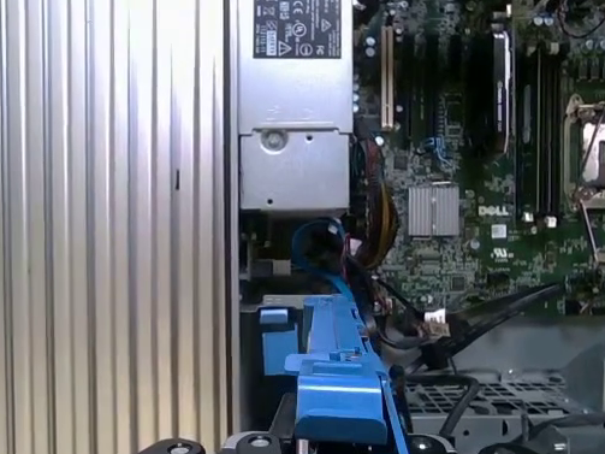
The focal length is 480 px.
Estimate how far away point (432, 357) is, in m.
0.247
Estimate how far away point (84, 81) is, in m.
0.437
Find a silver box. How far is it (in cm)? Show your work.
Position in the image: (296, 102)
Edge pixels: (239, 92), (351, 92)
Size in the image = 351 - 239 = 112 px
True size ≈ 6.3 cm
Distance = focal length · true size / size in the image = 480 · 6.3 / 112 = 27.0 cm
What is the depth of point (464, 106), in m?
0.409
